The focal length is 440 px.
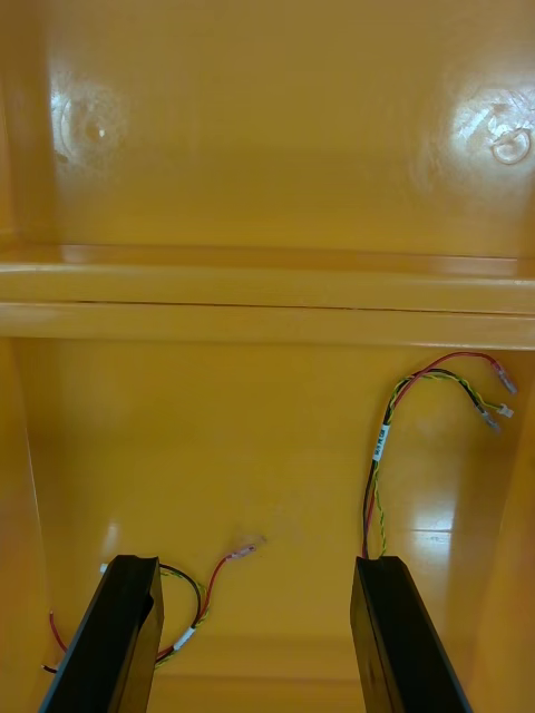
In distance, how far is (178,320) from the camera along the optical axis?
0.591 ft

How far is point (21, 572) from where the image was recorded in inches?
10.53

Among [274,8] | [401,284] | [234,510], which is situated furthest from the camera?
[234,510]

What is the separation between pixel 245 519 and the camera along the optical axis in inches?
11.04

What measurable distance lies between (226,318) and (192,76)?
12.5cm

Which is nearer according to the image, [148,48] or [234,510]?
[148,48]

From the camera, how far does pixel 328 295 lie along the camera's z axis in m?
0.177

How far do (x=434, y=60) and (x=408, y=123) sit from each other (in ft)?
0.095

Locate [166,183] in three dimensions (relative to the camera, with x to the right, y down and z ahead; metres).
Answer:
(-0.047, -0.089, 0.224)

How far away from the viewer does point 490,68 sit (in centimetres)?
21.0

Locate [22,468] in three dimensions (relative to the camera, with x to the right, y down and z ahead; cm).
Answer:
(-14.2, 6.8, 26.3)

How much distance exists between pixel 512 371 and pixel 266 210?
0.548 ft

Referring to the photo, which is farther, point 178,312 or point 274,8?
point 274,8

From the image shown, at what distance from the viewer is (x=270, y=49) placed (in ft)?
0.680

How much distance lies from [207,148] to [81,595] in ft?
0.969

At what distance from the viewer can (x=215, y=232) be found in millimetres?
231

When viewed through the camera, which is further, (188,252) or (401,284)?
(188,252)

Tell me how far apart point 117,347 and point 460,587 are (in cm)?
27.6

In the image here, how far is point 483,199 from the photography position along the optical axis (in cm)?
22.7

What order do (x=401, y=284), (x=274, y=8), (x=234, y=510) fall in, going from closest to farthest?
(x=401, y=284) < (x=274, y=8) < (x=234, y=510)

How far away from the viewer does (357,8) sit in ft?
0.665

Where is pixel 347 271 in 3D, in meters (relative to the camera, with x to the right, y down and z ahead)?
(0.036, -0.034, 0.177)

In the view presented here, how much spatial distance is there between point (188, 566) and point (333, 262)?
0.714ft
